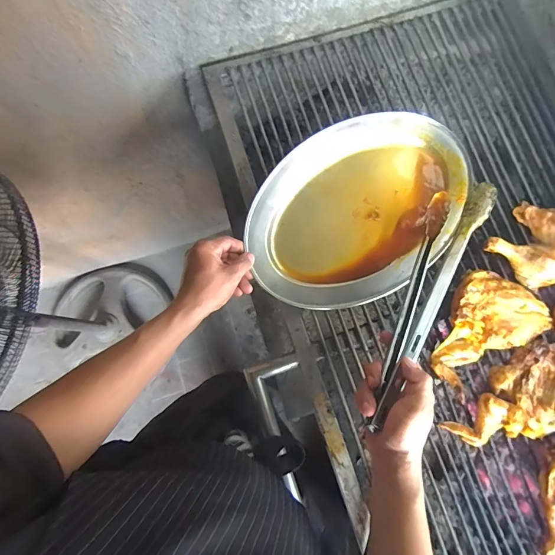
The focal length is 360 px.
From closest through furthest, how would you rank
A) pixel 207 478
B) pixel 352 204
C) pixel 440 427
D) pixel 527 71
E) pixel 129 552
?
1. pixel 129 552
2. pixel 207 478
3. pixel 440 427
4. pixel 352 204
5. pixel 527 71

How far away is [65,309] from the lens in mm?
1304

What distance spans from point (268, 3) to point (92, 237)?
2.693ft

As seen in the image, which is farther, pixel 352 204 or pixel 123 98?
pixel 123 98

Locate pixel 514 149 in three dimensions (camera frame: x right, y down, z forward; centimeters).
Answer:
(39.9, -21.6, 61.3)

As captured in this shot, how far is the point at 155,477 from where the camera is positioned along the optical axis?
32.4 centimetres

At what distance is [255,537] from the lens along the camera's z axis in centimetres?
31.4

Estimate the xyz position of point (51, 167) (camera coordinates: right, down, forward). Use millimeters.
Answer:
(-463, -225, 745)

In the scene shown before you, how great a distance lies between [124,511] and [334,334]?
346mm

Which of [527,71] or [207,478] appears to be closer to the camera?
[207,478]

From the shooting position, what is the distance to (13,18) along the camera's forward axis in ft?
1.518

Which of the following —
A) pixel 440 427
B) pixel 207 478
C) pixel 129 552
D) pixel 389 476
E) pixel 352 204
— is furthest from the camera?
pixel 352 204

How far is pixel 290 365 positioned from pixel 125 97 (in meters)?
0.554

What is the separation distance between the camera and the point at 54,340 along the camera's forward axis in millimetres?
1259

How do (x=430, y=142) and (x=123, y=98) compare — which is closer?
(x=430, y=142)

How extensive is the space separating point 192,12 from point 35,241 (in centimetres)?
46.3

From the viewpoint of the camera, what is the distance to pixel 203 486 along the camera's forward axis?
1.101 feet

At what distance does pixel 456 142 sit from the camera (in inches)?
23.20

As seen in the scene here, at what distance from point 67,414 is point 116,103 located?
551 mm

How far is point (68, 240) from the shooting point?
3.476 ft

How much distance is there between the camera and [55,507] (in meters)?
0.259

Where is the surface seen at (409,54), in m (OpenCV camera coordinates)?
(0.234, -0.397, 0.646)

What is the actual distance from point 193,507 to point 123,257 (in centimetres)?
113.3
